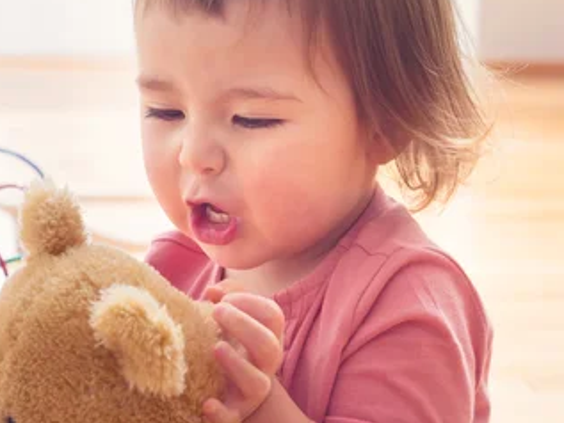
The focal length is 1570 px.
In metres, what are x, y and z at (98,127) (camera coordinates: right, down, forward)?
(-0.32, -0.15, 2.68)

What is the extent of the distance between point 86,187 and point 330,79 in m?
1.39

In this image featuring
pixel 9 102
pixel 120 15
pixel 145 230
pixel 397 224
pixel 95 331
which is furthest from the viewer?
pixel 120 15

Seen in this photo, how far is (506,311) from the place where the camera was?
5.56 feet

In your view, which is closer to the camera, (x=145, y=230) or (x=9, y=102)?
(x=145, y=230)

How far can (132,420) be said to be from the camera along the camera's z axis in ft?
2.24

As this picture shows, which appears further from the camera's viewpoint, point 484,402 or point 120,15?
point 120,15

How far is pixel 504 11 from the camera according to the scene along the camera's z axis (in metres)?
3.59

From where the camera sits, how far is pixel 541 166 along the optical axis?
2531mm

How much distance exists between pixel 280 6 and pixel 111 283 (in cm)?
17

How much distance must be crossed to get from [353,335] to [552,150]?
1.94 m

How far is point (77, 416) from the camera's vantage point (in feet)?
2.24

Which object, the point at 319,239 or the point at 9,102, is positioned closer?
the point at 319,239

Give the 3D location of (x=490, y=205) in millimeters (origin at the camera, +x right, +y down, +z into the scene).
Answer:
(295, -9, 2247)

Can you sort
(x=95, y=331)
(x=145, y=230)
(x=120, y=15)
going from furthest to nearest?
(x=120, y=15), (x=145, y=230), (x=95, y=331)

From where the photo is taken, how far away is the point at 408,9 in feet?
2.67

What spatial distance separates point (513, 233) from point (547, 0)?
163 cm

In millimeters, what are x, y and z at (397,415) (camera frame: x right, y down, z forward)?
(55, 97, 751)

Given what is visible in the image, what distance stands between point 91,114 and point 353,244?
2033 mm

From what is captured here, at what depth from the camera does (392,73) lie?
0.81m

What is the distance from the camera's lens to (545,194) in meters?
2.32

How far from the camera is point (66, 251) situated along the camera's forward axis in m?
0.73

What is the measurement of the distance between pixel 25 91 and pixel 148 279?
7.75ft
